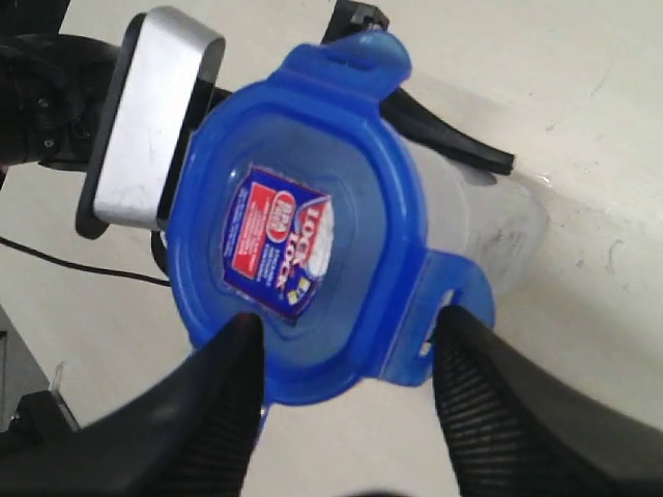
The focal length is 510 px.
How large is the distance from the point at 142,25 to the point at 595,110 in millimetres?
218

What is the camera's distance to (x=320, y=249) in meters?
0.127

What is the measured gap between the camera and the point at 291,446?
345 millimetres

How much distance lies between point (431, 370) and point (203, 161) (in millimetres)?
89

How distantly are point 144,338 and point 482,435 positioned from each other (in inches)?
15.82

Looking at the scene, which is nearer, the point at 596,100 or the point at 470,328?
the point at 470,328

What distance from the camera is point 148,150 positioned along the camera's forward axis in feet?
0.571

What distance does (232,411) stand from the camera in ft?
0.299

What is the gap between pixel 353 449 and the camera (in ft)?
1.051

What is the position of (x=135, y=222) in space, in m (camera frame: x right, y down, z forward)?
(-0.069, -0.002, 0.181)

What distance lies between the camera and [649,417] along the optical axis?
24.1 centimetres

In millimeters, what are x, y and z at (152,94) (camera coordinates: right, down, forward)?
(-59, -44, 171)

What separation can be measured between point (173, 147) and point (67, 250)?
0.406 m

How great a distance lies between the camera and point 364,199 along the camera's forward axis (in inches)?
4.66

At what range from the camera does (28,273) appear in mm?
547

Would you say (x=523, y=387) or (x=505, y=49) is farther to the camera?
(x=505, y=49)

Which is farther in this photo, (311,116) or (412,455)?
(412,455)

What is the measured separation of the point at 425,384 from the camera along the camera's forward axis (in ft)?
0.977

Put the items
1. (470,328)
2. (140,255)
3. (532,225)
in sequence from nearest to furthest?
(470,328) → (532,225) → (140,255)

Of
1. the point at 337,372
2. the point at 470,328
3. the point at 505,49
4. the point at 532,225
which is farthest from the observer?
the point at 505,49

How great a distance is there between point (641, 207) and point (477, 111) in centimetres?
9.9

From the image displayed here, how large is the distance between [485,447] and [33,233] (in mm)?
583

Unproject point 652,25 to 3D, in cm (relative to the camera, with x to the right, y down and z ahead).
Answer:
(15.8, -9.9, 25.3)
